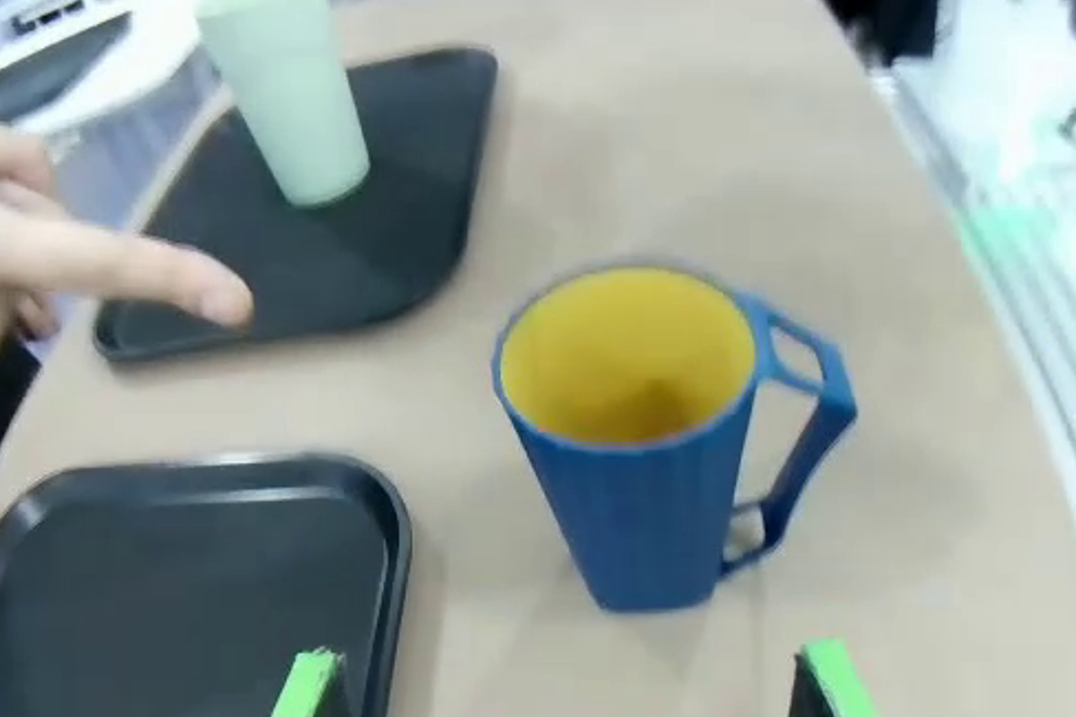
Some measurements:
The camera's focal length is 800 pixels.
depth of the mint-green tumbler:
40.8 cm
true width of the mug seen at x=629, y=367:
10.2 cm
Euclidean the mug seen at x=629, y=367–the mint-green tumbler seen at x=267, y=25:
32.8 cm
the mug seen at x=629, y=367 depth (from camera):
27.6 cm
